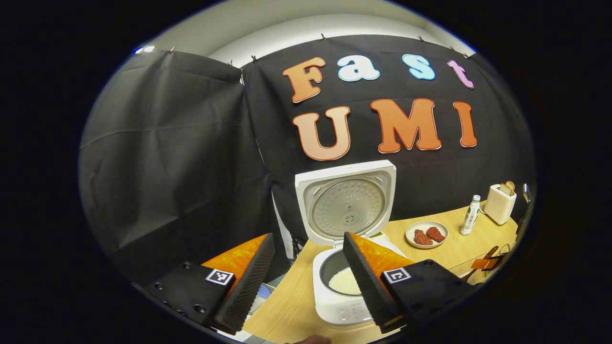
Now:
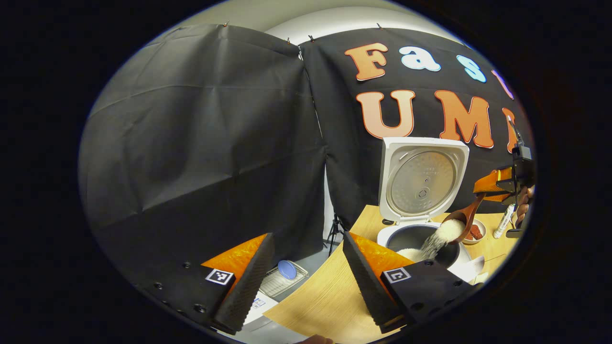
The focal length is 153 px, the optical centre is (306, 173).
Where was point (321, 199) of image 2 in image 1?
[274, 225]
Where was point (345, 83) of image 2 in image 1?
[282, 107]
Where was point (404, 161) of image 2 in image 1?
[319, 195]
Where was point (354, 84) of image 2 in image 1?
[290, 107]
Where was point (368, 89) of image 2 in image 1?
[304, 111]
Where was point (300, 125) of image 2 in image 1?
[240, 156]
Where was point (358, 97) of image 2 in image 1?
[295, 121]
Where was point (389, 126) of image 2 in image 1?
[326, 146]
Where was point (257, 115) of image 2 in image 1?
[194, 154]
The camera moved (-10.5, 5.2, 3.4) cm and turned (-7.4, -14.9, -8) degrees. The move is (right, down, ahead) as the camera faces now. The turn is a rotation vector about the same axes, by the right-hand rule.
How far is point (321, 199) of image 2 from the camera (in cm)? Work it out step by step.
In image 1: (274, 225)
Lens distortion: too large to triangulate
Estimated depth: about 107.7 cm
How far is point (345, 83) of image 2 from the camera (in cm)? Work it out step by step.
In image 1: (282, 107)
Lens distortion: too large to triangulate
Estimated depth: about 78.0 cm
